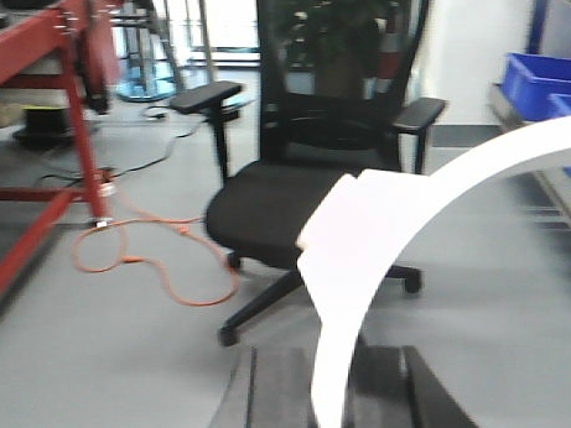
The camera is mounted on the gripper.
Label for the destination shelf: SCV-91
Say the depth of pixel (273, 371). 10 centimeters
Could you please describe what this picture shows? A black office chair stands on a grey floor near a red metal frame and an orange cord, with blue bins at the right and a curved white object in the foreground.
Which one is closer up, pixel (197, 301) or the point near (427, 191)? the point near (427, 191)
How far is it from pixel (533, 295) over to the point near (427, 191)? 196 centimeters
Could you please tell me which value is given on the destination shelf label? The destination shelf label is SCV-91.
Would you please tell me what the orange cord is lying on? The grey floor.
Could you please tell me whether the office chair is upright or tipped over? The office chair is standing upright.
